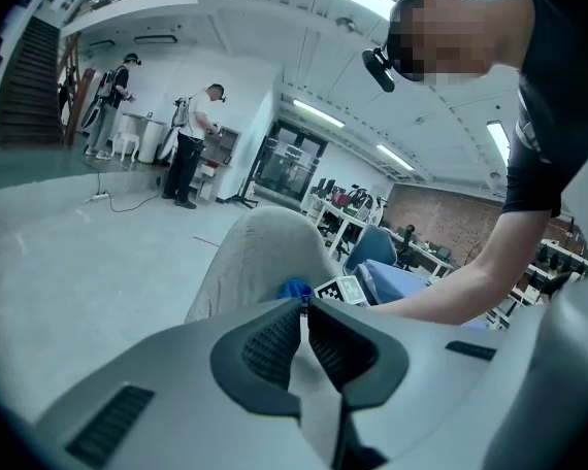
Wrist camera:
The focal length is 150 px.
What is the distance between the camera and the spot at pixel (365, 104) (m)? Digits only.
2.34
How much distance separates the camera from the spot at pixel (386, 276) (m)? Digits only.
0.66
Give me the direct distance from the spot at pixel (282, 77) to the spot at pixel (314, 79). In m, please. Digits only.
0.75
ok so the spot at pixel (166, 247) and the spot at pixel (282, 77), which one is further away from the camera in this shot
spot at pixel (282, 77)
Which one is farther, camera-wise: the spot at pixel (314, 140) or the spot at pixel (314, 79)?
spot at pixel (314, 140)
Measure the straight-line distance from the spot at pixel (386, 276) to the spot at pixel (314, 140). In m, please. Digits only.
4.64
